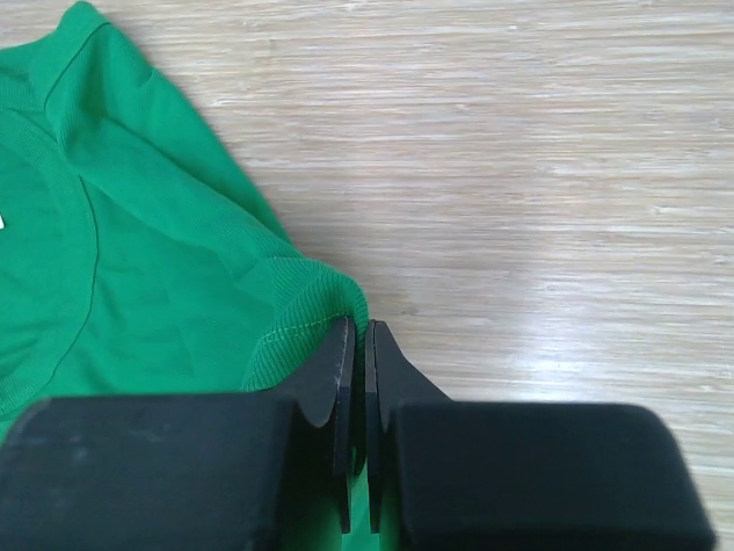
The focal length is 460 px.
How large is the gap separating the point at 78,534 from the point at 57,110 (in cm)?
33.1

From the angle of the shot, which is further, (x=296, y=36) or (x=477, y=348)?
(x=296, y=36)

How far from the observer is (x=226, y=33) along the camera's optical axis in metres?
0.30

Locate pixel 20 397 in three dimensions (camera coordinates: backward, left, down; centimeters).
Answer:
(-28.9, 22.2, 7.8)

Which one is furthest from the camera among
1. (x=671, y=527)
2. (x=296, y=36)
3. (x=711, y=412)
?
(x=296, y=36)

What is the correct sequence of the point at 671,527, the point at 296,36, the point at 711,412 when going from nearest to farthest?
1. the point at 671,527
2. the point at 711,412
3. the point at 296,36

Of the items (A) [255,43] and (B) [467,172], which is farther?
(A) [255,43]

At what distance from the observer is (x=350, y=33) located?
11.23 inches

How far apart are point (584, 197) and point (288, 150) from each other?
180mm

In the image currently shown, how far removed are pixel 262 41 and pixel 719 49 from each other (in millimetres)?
272

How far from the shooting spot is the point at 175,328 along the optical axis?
11.00 inches

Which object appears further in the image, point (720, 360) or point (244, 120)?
point (244, 120)

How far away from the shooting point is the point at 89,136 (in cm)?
28.7

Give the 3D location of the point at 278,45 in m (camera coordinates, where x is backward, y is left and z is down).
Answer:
(-0.291, 0.057, -0.148)

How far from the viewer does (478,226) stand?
0.874 ft

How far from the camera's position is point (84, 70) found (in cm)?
28.4

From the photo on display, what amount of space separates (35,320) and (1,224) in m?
0.07

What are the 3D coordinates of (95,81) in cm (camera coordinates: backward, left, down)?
(-29.0, 17.4, -12.4)

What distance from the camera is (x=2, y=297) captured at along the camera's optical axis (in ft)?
0.99

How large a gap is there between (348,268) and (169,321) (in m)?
0.12

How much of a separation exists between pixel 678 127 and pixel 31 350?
419mm

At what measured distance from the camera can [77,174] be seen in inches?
11.62

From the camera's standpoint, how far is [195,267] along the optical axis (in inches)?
10.84
